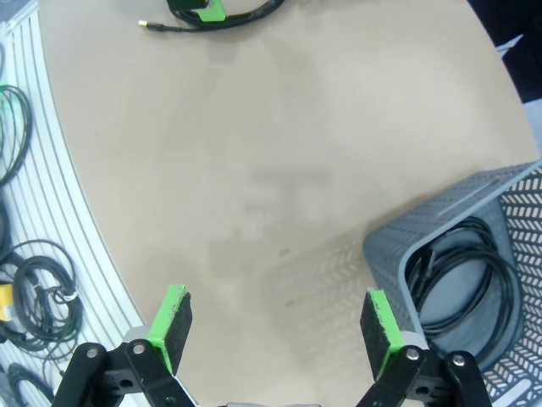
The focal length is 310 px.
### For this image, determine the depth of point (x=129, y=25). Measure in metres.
0.317 metres

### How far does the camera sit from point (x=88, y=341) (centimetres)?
48.8 centimetres

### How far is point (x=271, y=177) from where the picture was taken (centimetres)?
32.8 centimetres

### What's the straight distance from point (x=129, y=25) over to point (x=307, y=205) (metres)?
0.323 metres

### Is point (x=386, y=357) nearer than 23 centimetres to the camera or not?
yes

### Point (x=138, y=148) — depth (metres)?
0.326 metres

